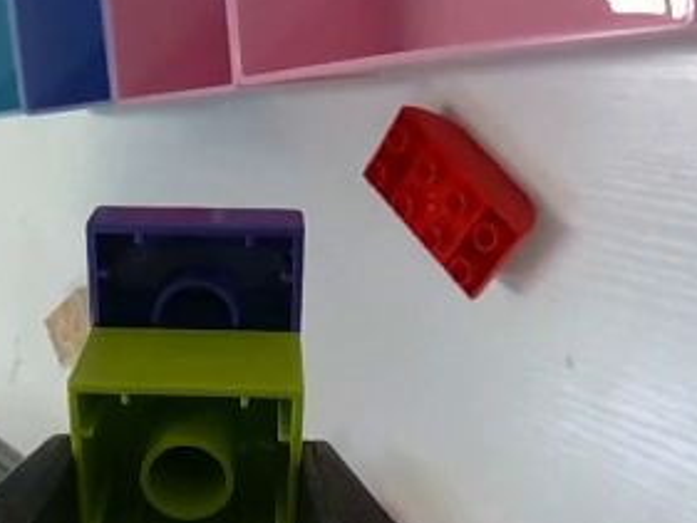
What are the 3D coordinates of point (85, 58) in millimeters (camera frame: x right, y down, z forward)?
(-119, -92, 436)

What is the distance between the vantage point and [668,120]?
295 millimetres

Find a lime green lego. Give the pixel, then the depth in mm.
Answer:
[187, 472], 136 mm

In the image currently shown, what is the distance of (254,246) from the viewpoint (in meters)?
0.142

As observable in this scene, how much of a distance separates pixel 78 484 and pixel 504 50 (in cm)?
23.0

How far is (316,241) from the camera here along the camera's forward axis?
0.409 metres

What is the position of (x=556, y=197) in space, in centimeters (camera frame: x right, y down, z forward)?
(6.6, -2.0, 32.6)

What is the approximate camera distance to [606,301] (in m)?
0.319

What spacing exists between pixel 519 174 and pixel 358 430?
5.31 inches

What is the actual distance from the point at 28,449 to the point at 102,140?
0.834 ft

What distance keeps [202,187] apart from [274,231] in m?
0.322

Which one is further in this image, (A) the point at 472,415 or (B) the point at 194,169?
(B) the point at 194,169

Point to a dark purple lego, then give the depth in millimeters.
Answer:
(197, 268), 143 millimeters

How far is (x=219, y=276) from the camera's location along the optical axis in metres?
0.143

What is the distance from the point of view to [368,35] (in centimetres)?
35.3

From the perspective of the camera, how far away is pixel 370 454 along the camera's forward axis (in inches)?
15.99

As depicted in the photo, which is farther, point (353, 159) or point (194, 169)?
point (194, 169)

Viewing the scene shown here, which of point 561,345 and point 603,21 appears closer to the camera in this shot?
point 603,21

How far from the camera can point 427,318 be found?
37.2cm
